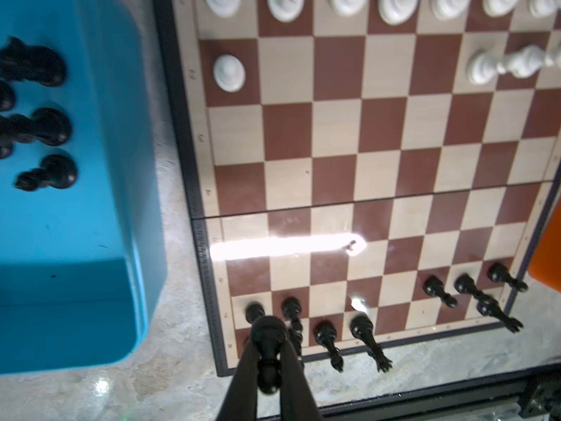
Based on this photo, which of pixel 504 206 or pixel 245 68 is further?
pixel 504 206

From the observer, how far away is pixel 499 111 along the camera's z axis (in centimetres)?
17.2

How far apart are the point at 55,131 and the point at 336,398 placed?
1.107 feet

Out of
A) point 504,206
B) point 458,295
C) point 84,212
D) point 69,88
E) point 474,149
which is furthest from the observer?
point 458,295

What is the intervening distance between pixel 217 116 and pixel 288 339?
11.4 cm

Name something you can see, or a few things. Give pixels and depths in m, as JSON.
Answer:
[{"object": "board", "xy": [334, 146], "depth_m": 0.156}, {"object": "black pawn", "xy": [267, 364], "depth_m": 0.083}]

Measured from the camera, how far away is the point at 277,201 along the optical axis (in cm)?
16.0

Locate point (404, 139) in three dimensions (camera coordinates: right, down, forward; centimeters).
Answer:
(8.2, -4.4, 16.5)

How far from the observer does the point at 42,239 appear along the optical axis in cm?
15.0

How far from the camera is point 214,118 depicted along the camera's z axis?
5.35 inches

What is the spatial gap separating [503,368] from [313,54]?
0.407m

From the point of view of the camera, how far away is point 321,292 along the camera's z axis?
0.193m

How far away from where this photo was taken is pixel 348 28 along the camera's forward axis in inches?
5.39

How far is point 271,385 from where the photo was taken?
7.9cm

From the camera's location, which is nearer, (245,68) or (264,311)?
(245,68)

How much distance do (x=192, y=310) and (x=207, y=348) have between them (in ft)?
0.141

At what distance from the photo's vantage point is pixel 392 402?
11.46 inches

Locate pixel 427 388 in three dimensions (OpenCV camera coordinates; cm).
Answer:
(17.7, 20.0, 29.2)
